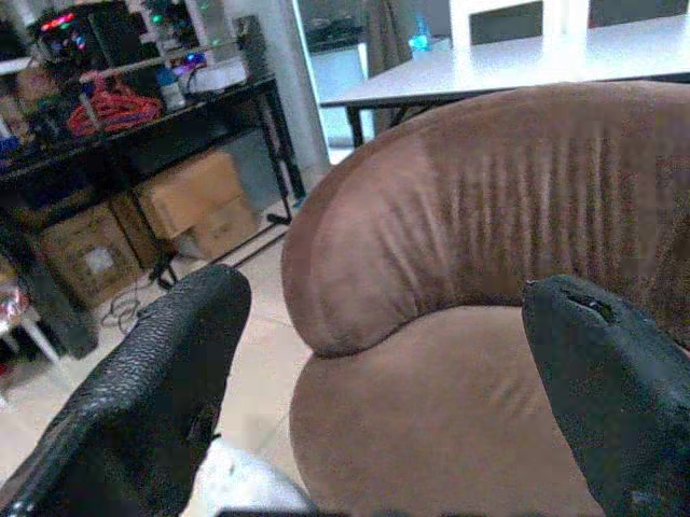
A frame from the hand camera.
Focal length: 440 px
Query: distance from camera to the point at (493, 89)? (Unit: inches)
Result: About 35.6 inches
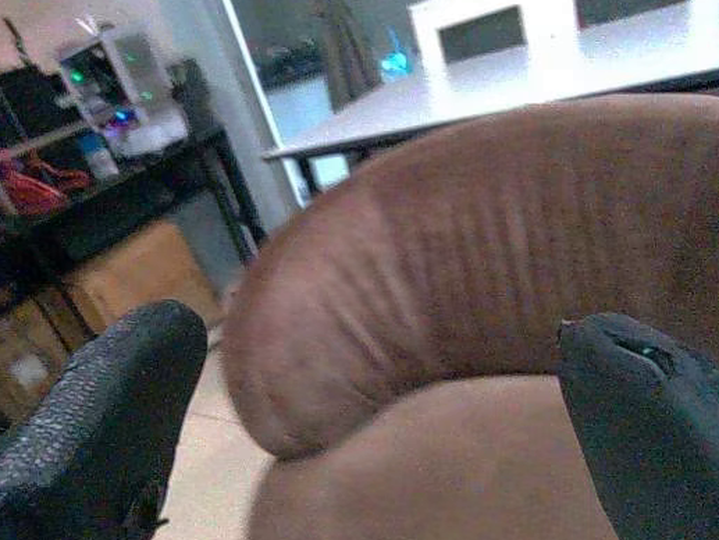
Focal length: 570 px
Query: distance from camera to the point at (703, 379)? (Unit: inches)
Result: About 2.8 inches
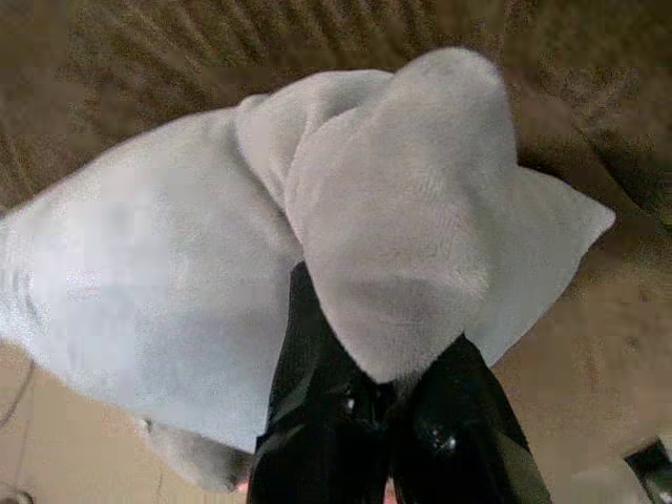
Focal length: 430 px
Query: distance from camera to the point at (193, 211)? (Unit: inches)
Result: About 4.3 inches
